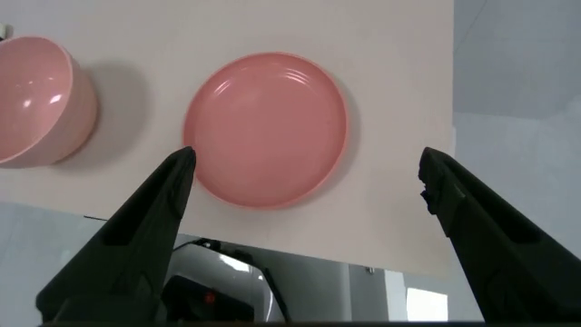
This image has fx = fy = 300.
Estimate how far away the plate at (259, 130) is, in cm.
31.1
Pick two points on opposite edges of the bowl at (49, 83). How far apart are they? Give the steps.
Actual span ~ 13.1 cm
Edges: (49, 40), (49, 163)
Span in the image = 163 - 40 = 123 px
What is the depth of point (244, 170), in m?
0.312
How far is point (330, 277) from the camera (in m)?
0.960
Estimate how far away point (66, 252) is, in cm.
118.3
